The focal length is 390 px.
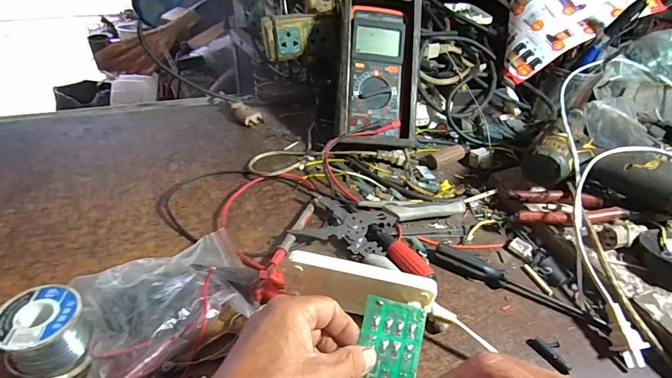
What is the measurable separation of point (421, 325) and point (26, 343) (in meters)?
0.277

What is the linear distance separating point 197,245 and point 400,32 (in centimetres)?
38.1

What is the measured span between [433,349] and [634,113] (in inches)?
21.47

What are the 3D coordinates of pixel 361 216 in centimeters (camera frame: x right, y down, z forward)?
(3.0, 3.2, 43.3)

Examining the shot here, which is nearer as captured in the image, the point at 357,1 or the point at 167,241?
the point at 167,241

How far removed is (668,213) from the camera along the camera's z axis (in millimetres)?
398

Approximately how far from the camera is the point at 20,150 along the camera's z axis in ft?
1.618

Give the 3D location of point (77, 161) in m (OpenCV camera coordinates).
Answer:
(-0.310, -0.032, 0.492)

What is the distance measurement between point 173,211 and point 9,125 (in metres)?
0.280

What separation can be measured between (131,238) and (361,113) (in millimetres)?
316

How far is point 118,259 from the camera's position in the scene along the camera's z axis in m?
0.385

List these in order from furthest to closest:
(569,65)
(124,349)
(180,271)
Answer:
(569,65), (180,271), (124,349)

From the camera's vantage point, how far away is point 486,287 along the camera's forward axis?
1.266ft

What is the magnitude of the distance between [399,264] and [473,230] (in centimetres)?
12.2

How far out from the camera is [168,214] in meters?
0.434

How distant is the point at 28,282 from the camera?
36.0 cm

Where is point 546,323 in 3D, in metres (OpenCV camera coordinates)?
(0.201, 0.128, 0.353)

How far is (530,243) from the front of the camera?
0.430 meters

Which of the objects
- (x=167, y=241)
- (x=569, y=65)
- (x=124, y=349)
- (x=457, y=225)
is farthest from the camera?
(x=569, y=65)

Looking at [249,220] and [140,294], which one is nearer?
[140,294]

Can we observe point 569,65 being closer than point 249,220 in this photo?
No

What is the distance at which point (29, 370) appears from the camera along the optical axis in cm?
28.6

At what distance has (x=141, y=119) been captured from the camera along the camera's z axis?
0.580m
